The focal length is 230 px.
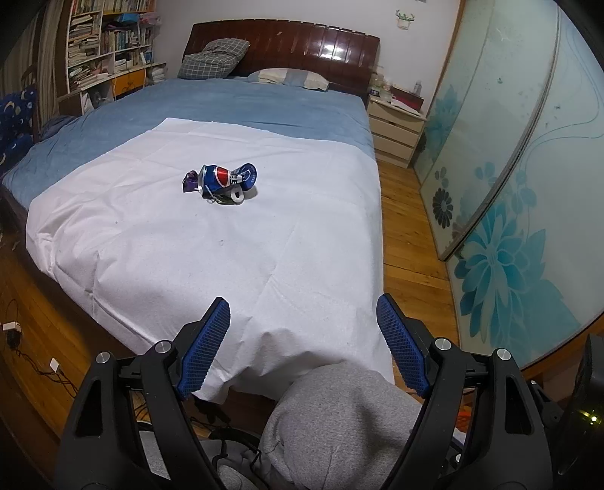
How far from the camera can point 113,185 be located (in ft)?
1.241

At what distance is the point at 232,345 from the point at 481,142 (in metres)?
1.351

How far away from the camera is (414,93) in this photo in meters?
1.569

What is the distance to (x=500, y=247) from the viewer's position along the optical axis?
68.8cm

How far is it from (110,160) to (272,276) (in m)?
0.609

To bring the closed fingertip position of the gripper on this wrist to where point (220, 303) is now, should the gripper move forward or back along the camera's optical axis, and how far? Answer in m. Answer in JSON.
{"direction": "back", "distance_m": 0.023}

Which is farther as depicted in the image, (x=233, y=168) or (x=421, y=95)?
(x=421, y=95)

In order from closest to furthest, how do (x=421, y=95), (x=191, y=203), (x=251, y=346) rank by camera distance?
(x=251, y=346), (x=191, y=203), (x=421, y=95)

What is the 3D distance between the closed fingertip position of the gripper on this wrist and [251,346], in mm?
114

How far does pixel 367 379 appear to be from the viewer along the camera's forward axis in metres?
0.171

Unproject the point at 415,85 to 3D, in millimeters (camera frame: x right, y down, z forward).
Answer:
(1027, -1400, 1550)

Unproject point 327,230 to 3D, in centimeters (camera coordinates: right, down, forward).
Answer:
(4.0, -1.7, 35.2)

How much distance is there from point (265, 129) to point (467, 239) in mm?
1030

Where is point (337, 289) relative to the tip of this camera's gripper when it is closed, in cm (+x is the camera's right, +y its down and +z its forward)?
(4.4, 2.4, 14.6)

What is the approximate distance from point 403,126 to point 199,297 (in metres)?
1.890

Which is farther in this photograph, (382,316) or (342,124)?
(342,124)

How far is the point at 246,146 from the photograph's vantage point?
57.6 cm

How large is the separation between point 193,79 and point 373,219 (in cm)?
188.4

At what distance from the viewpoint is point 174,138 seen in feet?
1.942

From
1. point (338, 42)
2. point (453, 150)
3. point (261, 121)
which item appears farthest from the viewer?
point (338, 42)

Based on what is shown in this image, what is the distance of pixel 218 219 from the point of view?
32.6cm

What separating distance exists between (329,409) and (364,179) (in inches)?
19.20

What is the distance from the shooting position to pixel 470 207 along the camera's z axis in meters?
0.915

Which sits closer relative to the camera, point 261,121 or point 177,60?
point 261,121

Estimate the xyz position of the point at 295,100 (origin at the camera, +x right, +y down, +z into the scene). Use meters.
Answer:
(-0.032, -0.735, 1.058)

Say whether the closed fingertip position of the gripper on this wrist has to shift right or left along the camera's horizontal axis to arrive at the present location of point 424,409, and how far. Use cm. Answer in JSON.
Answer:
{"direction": "right", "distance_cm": 3.7}

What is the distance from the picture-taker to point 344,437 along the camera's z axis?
122mm
